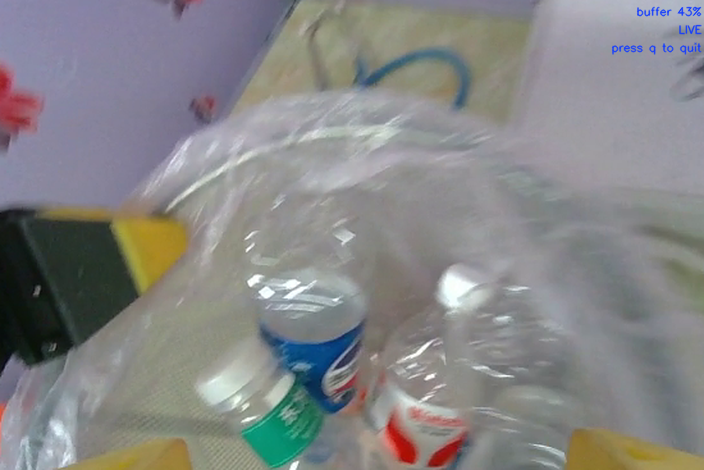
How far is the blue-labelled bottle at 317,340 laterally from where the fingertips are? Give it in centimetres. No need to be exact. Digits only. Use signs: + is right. -3
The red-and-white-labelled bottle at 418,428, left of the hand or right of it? right
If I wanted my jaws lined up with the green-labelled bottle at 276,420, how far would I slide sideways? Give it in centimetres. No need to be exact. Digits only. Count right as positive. -5
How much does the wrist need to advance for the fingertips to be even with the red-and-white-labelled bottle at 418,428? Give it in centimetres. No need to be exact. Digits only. 15
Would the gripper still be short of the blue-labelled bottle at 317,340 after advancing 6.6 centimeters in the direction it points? Yes
